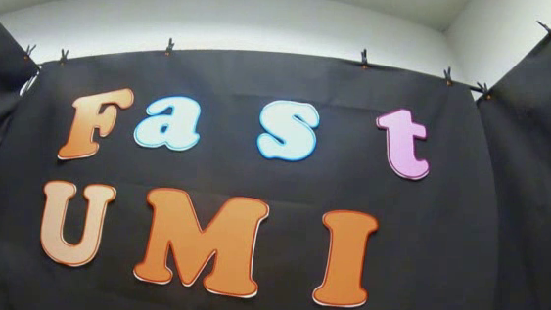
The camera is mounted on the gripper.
Please give distance of the spot at (140, 117) from the spot at (150, 59). I need it in centimetres. Roughly is fine. Don't use digits. -> Thirty-eight centimetres
Calculate the distance from the spot at (468, 61) to the spot at (105, 92). I need it in centimetres. Roughly is fine. Don't use digits. -> Two hundred sixteen centimetres
Less than 200 centimetres from the camera: is that where the spot at (140, 117) is? -> Yes
Depth reading at the spot at (411, 82) in centimetres? Roughly is fine. Don't use digits. -> One hundred thirteen centimetres
What depth would a depth sensor at the camera report for the spot at (377, 287) in centimetres? Roughly is fine. Don't use digits. -> Seventy-two centimetres
